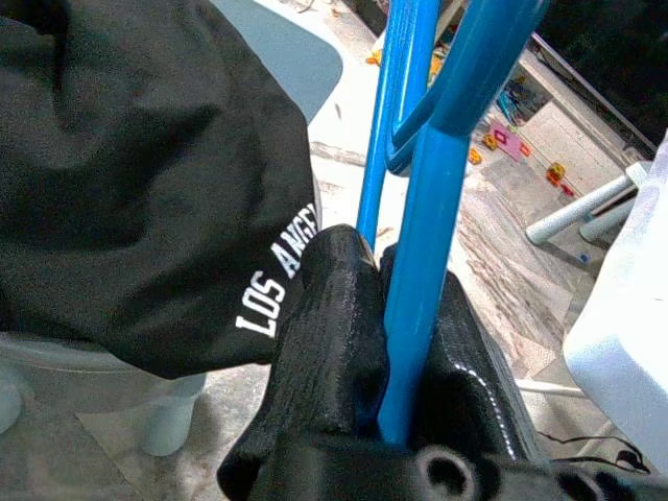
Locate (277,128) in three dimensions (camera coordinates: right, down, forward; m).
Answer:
(-0.042, -0.087, 0.312)

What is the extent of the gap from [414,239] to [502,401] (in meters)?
0.03

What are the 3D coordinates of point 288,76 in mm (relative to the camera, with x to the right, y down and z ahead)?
(-50, -187, 465)

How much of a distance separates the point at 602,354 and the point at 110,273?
0.29 m

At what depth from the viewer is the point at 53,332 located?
8.21 inches

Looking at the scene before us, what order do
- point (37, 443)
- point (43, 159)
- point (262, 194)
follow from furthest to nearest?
point (37, 443) → point (262, 194) → point (43, 159)

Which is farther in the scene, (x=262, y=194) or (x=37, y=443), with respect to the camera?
(x=37, y=443)

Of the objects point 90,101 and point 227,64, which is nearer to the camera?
point 90,101

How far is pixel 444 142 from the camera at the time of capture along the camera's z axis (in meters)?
0.06

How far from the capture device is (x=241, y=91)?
297mm

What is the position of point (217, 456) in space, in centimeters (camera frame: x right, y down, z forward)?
(-20.1, 35.9, 73.9)

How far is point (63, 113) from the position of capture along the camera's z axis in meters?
0.21

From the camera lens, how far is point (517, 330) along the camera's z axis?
129.5 centimetres

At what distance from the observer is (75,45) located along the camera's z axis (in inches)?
8.89

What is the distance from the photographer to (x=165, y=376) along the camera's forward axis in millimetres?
227

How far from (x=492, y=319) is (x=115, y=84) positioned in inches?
48.42

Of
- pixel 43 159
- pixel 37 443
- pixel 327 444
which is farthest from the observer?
pixel 37 443

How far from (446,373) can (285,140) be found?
27.3 cm

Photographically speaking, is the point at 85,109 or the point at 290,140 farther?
the point at 290,140

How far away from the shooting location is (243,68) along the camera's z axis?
31.0 centimetres

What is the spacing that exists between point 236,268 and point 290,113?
0.14m

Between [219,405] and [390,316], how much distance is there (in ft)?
2.63

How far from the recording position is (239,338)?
247mm
